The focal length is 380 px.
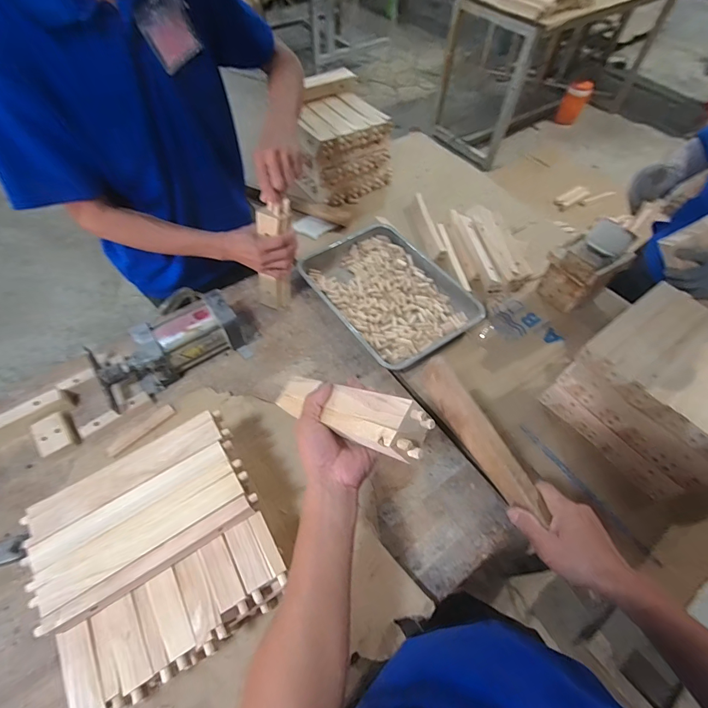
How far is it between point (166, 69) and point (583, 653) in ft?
5.78

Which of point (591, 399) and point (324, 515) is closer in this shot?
point (324, 515)

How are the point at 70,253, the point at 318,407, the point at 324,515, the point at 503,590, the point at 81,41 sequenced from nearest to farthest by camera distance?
the point at 324,515 → the point at 318,407 → the point at 81,41 → the point at 503,590 → the point at 70,253

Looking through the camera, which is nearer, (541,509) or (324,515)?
(324,515)

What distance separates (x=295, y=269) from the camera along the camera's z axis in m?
0.93

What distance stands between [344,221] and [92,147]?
59.2 cm

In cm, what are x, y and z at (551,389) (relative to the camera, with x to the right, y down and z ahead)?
(39.1, 7.0, 75.9)

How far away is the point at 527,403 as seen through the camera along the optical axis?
79.4 centimetres

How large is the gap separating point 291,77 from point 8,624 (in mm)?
1015

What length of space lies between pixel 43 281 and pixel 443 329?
2.16 m

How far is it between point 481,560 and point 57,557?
1.943 feet

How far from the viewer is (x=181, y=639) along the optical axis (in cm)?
45.7

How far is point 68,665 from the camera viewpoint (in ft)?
1.44

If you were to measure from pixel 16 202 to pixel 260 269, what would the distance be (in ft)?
1.27

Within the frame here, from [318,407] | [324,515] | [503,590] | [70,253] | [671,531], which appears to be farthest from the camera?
[70,253]

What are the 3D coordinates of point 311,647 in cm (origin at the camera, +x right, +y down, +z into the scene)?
(-3.8, 26.5, 34.6)

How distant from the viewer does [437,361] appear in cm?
62.5

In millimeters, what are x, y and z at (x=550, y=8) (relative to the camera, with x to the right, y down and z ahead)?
(969, -1700, 1887)

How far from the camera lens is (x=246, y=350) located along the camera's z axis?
823mm

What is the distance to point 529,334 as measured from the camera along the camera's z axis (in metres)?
0.90

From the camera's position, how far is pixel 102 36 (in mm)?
549

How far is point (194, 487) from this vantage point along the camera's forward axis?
0.51 metres

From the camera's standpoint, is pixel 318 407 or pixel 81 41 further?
pixel 81 41
